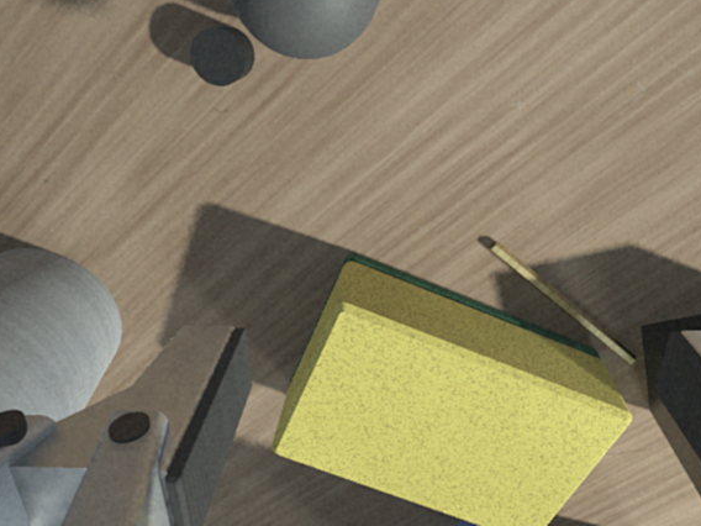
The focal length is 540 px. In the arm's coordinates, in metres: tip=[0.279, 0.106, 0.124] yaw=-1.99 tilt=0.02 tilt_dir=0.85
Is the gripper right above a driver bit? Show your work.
Driver bit: at (562, 301)
Going straight down, the gripper lands at: (428, 174)
Gap right in the picture ~ 0.048 m
Gap up in the picture ~ -0.046 m
Picture right, in the arm's axes = (cos(yaw), sin(yaw)) = (cos(-1.99), sin(-1.99)) = (-0.407, -0.913)
Picture up, in the arm's axes = (-sin(yaw), cos(yaw)) = (0.913, -0.407)
Move = gap right * picture right + gap up * picture up = 0.048 * (-0.407, -0.913) + (-0.046) * (0.913, -0.407) = (-0.062, -0.025) m
Target = tip + move = (0.279, 0.106) + (-0.062, -0.025) = (0.217, 0.081) m
Distance to move = sqrt((-0.062)**2 + (-0.025)**2) = 0.067 m
Lined up (within 0.02 m)? 0.067 >= 0.02, so no
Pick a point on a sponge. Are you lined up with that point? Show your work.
Sponge: at (447, 400)
Going straight down, the gripper lands at: (428, 174)
Gap right in the picture ~ 0.006 m
Gap up in the picture ~ -0.062 m
Picture right, in the arm's axes = (cos(yaw), sin(yaw)) = (cos(-1.99), sin(-1.99)) = (-0.407, -0.913)
Picture up, in the arm's axes = (-sin(yaw), cos(yaw)) = (0.913, -0.407)
Move = gap right * picture right + gap up * picture up = 0.006 * (-0.407, -0.913) + (-0.062) * (0.913, -0.407) = (-0.059, 0.020) m
Target = tip + move = (0.279, 0.106) + (-0.059, 0.020) = (0.220, 0.126) m
Distance to move = sqrt((-0.059)**2 + 0.020**2) = 0.062 m
Lined up (within 0.02 m)? 0.062 >= 0.02, so no
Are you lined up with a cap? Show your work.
Cap: at (222, 54)
Going straight down, the gripper lands at: (428, 174)
Gap right in the picture ~ -0.060 m
Gap up in the picture ~ 0.040 m
Picture right, in the arm's axes = (cos(yaw), sin(yaw)) = (cos(-1.99), sin(-1.99)) = (-0.407, -0.913)
Picture up, in the arm's axes = (-sin(yaw), cos(yaw)) = (0.913, -0.407)
Move = gap right * picture right + gap up * picture up = -0.060 * (-0.407, -0.913) + 0.040 * (0.913, -0.407) = (0.061, 0.039) m
Target = tip + move = (0.279, 0.106) + (0.061, 0.039) = (0.340, 0.145) m
Distance to move = sqrt(0.061**2 + 0.039**2) = 0.072 m
Lined up (within 0.02 m)? 0.072 >= 0.02, so no
